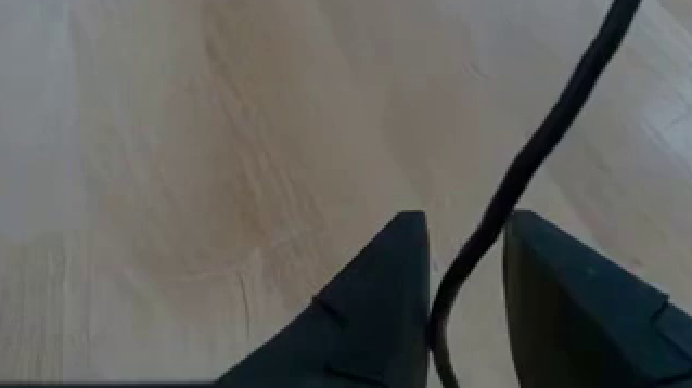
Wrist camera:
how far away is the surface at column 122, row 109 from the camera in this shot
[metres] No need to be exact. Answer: 0.22 meters
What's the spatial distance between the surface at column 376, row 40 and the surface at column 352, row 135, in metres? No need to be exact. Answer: 0.05 meters
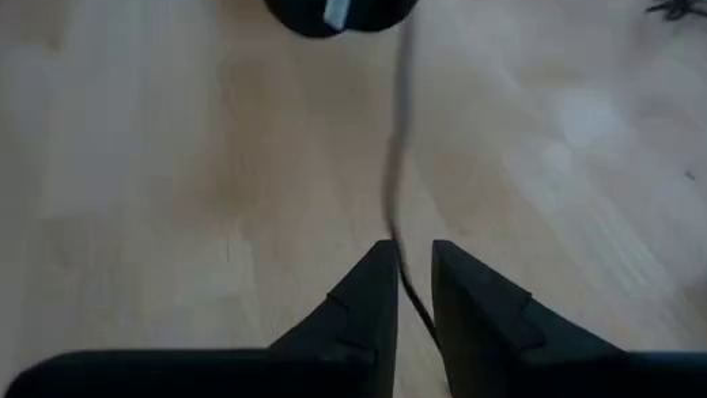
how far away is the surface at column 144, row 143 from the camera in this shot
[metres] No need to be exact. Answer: 0.22 meters
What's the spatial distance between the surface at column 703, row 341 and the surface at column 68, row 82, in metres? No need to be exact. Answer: 0.33 meters
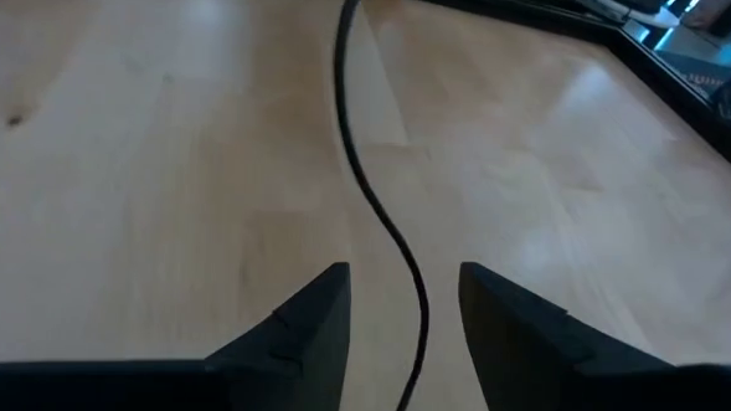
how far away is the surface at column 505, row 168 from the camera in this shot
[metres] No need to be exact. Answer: 0.23 meters
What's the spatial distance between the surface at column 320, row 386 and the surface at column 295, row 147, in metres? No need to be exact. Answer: 0.14 meters
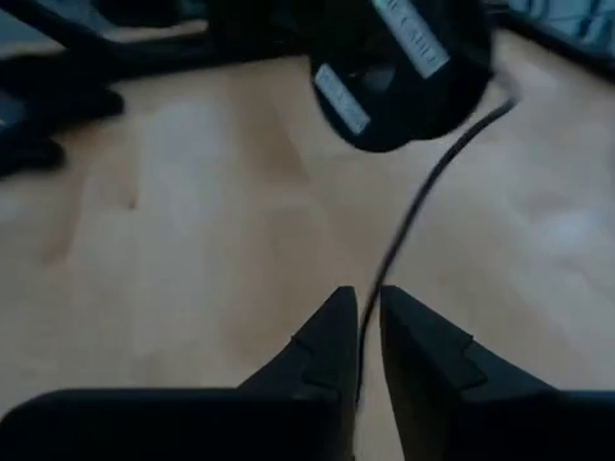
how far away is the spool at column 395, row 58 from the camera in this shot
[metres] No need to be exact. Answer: 0.14 meters
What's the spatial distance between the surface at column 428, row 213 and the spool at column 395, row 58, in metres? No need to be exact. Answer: 0.16 meters
